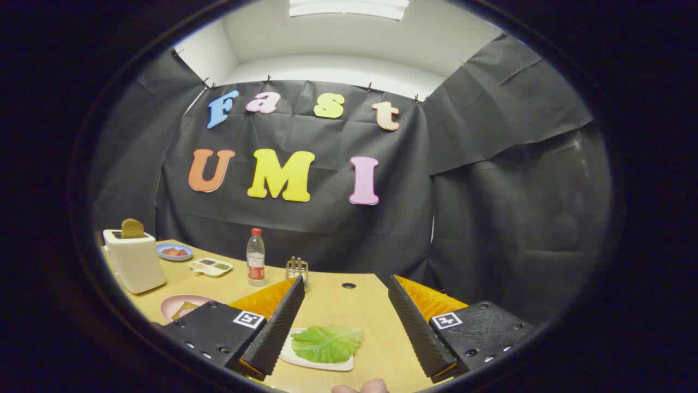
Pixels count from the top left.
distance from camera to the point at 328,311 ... 14.8 inches
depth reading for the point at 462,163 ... 30.1 inches
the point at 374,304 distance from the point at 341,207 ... 24.8 inches
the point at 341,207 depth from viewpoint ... 38.1 inches
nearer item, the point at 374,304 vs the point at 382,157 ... the point at 374,304
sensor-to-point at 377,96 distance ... 43.0 inches
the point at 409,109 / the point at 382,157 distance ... 21.1 inches
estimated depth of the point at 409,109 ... 43.3 inches
